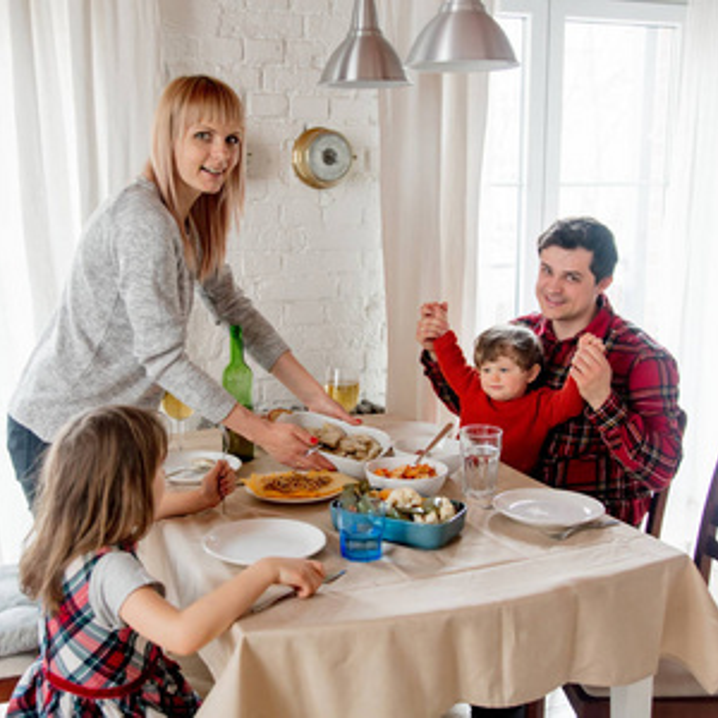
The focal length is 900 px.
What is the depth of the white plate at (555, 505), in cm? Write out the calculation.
Endpoints: (492, 503), (605, 510)
Actual span ~ 20.6 cm
Apparent span = sqrt((605 - 492)**2 + (510 - 503)**2) = 113 px
Depth = focal length * actual span / apparent span = 900 * 20.6 / 113 = 164.1 cm
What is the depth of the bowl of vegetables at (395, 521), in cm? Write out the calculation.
Endpoints: (330, 505), (463, 528)
Actual span ~ 22.2 cm
Apparent span = sqrt((463 - 330)**2 + (528 - 505)**2) = 135 px
Depth = focal length * actual span / apparent span = 900 * 22.2 / 135 = 148.0 cm
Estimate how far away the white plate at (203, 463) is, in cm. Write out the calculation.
Endpoints: (164, 470), (242, 462)
Actual span ~ 16.5 cm
Apparent span = sqrt((242 - 164)**2 + (470 - 462)**2) = 78 px
Depth = focal length * actual span / apparent span = 900 * 16.5 / 78 = 190.4 cm
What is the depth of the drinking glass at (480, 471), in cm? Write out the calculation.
Endpoints: (481, 424), (481, 507)
Actual span ~ 15.3 cm
Apparent span = 507 - 424 = 83 px
Depth = focal length * actual span / apparent span = 900 * 15.3 / 83 = 165.9 cm
